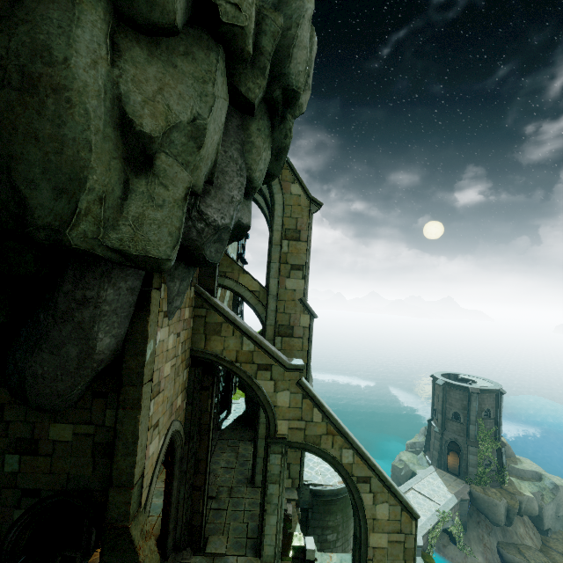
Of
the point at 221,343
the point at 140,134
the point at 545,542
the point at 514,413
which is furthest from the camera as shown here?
the point at 514,413

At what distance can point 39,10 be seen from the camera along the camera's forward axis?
458 cm

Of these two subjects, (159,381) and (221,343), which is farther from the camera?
(221,343)

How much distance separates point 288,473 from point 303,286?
1012 centimetres

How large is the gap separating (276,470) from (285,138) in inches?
485

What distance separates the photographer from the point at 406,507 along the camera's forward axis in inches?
439

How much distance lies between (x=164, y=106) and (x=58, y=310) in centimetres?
484

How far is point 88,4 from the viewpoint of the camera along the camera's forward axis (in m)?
4.89

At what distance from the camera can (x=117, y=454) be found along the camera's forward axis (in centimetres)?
691

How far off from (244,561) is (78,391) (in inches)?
382

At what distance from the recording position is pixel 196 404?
1114 cm

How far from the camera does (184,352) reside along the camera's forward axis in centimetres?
1025

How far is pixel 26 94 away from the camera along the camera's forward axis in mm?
4660

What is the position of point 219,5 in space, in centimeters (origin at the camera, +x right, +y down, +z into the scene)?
(-133, -591, 604)

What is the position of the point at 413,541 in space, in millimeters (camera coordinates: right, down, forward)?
(5254, 10317, 11172)

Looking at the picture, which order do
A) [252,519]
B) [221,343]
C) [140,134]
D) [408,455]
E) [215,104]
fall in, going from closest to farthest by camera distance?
[140,134]
[215,104]
[221,343]
[252,519]
[408,455]

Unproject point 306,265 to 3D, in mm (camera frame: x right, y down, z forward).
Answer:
(1392, -904, 15633)

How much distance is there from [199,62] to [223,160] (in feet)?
7.49

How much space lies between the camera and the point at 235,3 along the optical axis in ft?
20.1

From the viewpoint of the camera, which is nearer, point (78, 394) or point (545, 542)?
point (78, 394)

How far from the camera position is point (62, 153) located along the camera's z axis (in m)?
5.00

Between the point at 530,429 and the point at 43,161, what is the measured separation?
9999 centimetres

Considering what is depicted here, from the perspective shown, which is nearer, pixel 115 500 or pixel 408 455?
pixel 115 500
